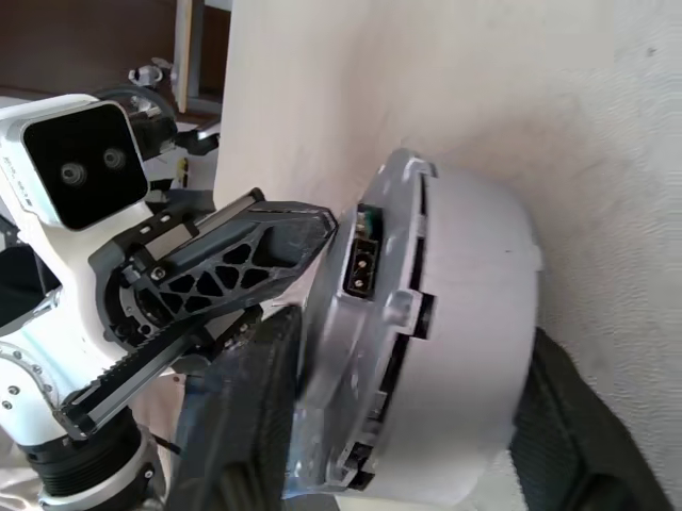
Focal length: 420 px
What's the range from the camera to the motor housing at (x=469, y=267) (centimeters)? 7.5
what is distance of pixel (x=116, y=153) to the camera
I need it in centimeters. 15.4
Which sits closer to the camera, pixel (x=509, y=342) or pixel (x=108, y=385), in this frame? pixel (x=509, y=342)
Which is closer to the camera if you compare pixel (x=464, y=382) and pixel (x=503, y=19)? pixel (x=464, y=382)
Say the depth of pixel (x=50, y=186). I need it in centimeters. 13.8
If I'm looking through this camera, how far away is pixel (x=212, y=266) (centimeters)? 12.7
